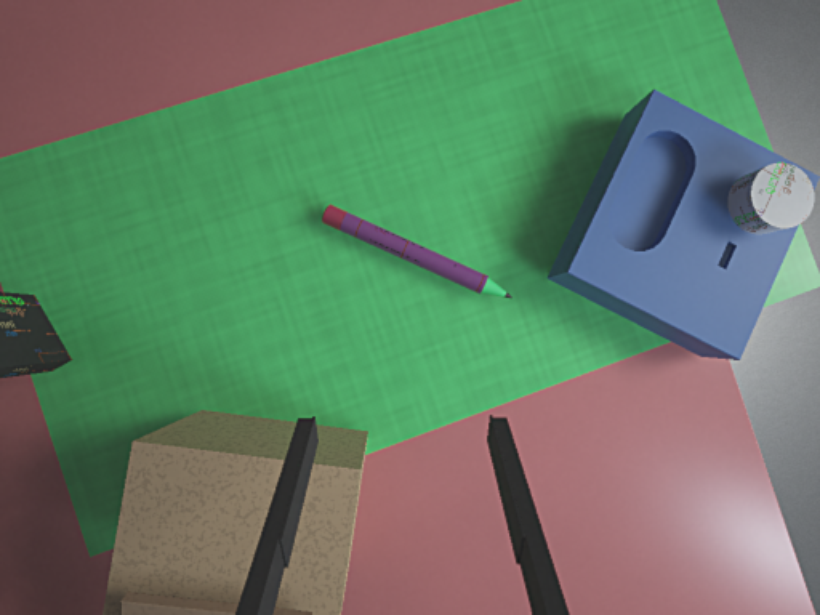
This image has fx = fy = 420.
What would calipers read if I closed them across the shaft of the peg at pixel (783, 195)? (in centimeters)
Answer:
3.7 centimeters
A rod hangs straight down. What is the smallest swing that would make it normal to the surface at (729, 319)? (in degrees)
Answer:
0 deg
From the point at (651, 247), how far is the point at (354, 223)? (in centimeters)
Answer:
18.0 centimeters
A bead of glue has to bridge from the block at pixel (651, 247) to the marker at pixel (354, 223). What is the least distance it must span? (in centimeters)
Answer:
2.8 centimeters
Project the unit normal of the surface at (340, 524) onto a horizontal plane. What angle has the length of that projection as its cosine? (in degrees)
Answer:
90 deg
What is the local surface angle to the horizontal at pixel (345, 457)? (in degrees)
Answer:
90 deg
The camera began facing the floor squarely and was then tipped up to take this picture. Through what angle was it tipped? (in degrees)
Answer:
4 deg
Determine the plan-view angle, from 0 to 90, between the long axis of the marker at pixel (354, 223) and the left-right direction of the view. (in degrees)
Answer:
24 deg
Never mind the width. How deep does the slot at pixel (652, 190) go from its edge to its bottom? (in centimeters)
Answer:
0.8 centimeters
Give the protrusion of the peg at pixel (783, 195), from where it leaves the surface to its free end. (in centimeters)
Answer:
1.6 centimeters
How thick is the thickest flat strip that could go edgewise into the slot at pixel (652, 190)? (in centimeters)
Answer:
3.7 centimeters
